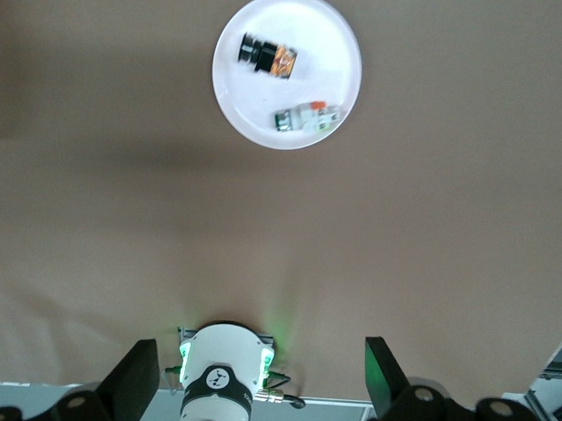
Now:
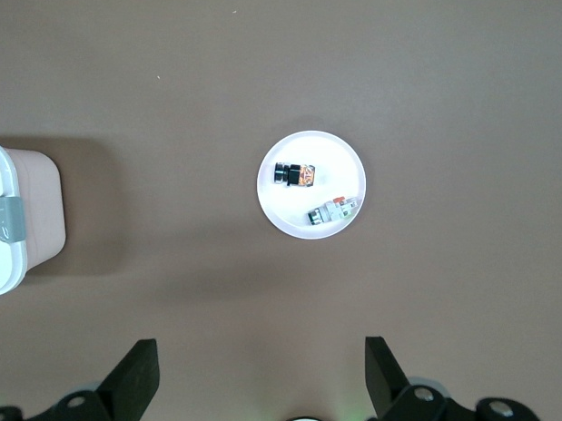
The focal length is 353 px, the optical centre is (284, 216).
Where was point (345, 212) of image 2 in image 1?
[322, 125]
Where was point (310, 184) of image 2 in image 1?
[286, 76]
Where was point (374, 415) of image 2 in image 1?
[299, 329]
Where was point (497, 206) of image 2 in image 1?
[499, 155]
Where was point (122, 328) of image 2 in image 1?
[24, 206]
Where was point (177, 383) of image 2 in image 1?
[94, 272]
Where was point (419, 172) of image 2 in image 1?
[426, 92]
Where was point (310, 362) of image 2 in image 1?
[244, 275]
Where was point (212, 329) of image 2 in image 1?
[138, 225]
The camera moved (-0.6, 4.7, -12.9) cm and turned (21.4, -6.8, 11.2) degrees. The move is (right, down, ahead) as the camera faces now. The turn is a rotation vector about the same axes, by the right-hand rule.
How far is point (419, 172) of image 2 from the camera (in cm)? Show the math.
Same point in image 1: (426, 92)
Lens distortion: small
Corrected for the turn = (426, 92) rotated by (-21.4, 6.8, -11.2) degrees = (451, 197)
Parallax in x = 451 - 419 = 32 px
Pixels from centre = 451 - 284 = 167 px
Depth = (focal length * move right - pixels from centre * move ahead) / parallax = (353 * (-0.6) - 167 * (-12.9)) / 32 = (-211.8 - (-2154.3)) / 32 = 1942.5 / 32 = 60.7 cm
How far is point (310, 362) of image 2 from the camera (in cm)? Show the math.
Same point in image 1: (244, 275)
Lens distortion: small
Corrected for the turn = (244, 275) rotated by (-21.4, 6.8, -11.2) degrees = (312, 429)
Parallax in y = 429 - 362 = 67 px
Pixels from centre = 429 - 216 = 213 px
Depth = (focal length * move down - pixels from centre * move ahead) / parallax = (353 * 4.7 - 213 * (-12.9)) / 67 = (1659.1 - (-2747.7)) / 67 = 4406.8 / 67 = 65.8 cm
